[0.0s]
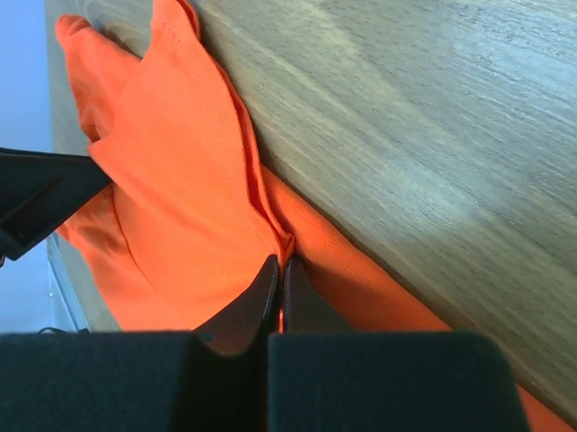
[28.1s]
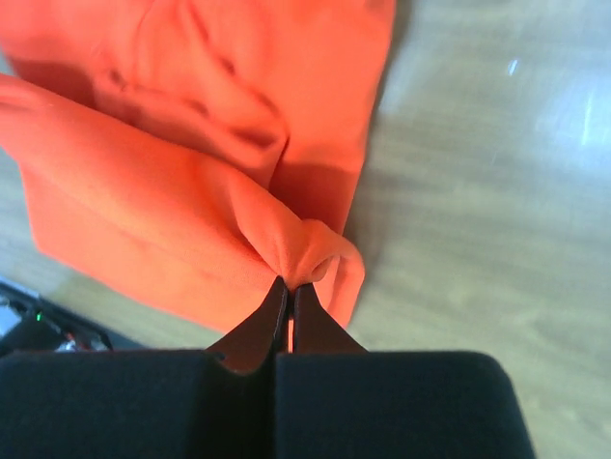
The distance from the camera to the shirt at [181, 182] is 166 mm.
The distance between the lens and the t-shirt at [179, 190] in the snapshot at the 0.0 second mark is 204 mm.
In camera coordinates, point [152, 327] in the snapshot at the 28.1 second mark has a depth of 413 mm.
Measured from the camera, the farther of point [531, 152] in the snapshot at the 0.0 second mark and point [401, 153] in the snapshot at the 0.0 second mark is point [401, 153] in the snapshot at the 0.0 second mark.
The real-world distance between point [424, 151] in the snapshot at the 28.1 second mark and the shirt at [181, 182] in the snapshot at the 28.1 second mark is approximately 105 mm.
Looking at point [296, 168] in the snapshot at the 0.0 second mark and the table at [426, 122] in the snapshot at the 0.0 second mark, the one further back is point [296, 168] in the snapshot at the 0.0 second mark.
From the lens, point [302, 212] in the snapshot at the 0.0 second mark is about 140 mm away.
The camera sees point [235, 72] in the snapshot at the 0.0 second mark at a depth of 163 mm.
